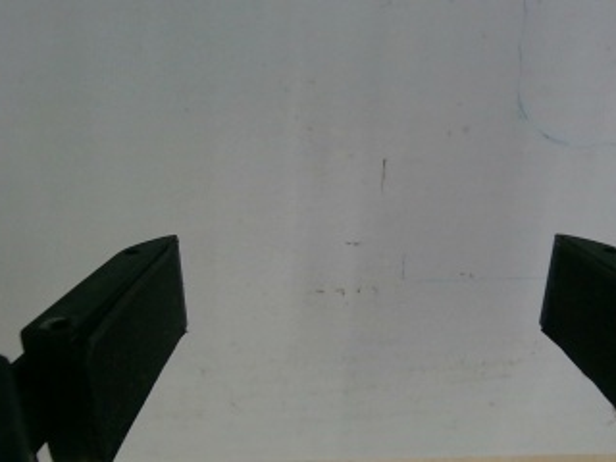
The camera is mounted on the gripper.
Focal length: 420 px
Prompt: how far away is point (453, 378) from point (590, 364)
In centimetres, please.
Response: About 17.4cm

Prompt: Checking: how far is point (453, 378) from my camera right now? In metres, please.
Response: About 0.242m

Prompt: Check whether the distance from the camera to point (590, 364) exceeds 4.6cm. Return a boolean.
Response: True

